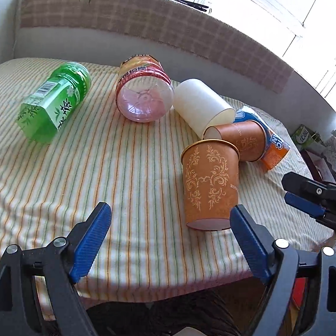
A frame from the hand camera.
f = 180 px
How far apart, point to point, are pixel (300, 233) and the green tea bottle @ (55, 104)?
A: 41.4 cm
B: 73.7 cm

A

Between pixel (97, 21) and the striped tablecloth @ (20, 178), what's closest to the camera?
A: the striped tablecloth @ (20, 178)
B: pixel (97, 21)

A

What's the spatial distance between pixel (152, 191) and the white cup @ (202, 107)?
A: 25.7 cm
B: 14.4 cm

B

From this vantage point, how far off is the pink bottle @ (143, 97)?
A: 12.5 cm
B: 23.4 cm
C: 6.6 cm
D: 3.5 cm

B

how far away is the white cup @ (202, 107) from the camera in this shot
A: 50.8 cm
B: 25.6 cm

B

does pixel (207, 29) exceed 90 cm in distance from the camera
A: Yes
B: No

B

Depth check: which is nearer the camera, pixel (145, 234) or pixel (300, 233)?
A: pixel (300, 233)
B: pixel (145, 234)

B

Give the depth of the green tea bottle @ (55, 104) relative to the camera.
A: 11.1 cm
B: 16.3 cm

B

